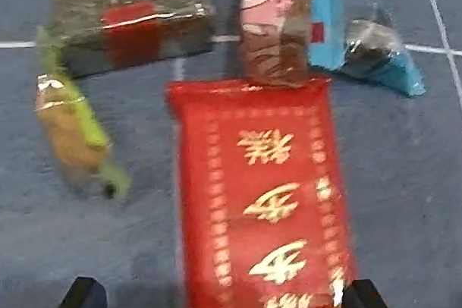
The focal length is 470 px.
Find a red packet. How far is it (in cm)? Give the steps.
Position in the image: (262, 193)
Opposite edges: (184, 236), (347, 229)
Apparent size = sqrt((347 - 184)**2 + (236 - 229)**2) = 163 px
Physical size ~ 5.4 cm
Depth = focal length * physical size / apparent size = 470 * 5.4 / 163 = 15.6 cm
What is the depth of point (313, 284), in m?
0.144
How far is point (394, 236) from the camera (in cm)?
16.7
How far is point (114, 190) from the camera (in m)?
0.150
